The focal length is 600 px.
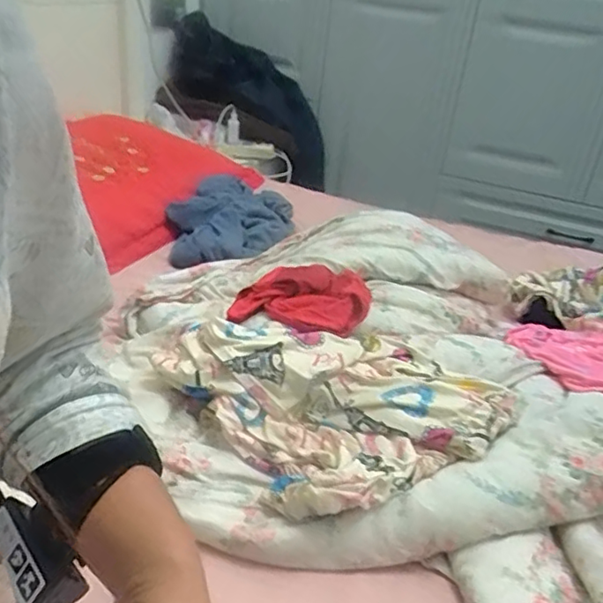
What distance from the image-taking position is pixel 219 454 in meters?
0.601

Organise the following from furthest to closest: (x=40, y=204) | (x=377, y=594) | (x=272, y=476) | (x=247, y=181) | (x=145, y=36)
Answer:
(x=145, y=36), (x=247, y=181), (x=272, y=476), (x=377, y=594), (x=40, y=204)

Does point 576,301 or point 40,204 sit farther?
point 576,301

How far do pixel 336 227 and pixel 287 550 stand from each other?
0.552 m

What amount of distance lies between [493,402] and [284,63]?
1.351 m

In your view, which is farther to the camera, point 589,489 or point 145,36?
point 145,36

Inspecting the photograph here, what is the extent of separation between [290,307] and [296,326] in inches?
1.17

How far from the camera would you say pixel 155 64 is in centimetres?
144.4

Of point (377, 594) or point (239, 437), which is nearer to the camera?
point (377, 594)

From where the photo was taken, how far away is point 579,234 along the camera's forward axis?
1.639m

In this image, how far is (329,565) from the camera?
53.5cm

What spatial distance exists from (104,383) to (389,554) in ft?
1.049

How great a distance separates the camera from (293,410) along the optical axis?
630 millimetres

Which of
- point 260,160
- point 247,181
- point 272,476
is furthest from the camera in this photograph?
point 260,160

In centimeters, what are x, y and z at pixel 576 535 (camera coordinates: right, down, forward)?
(25.1, 21.3, 54.7)

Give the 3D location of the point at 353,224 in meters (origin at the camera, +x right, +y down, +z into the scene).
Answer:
(0.081, -0.122, 0.946)

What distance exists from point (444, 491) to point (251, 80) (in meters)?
1.422

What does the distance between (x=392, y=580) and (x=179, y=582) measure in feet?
0.981

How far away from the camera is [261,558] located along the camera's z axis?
20.76 inches

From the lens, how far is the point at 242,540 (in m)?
0.529

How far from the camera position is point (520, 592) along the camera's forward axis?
0.504m

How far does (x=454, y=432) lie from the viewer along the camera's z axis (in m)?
0.582

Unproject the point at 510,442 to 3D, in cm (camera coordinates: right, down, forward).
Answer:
(20.7, 13.9, 59.4)
